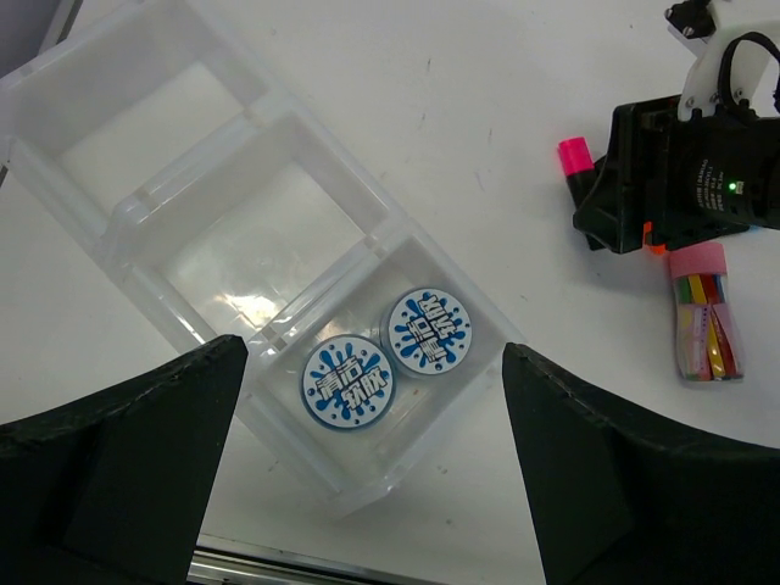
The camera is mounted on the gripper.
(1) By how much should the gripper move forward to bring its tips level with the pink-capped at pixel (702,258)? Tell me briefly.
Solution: Around 20.7 cm to go.
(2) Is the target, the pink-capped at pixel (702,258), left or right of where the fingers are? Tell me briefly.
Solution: Going by the photo, right.
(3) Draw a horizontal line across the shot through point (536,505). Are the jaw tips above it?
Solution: Yes.
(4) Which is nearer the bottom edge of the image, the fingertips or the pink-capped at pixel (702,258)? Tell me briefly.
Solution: The fingertips are nearer the bottom of the image than the pink-capped at pixel (702,258).
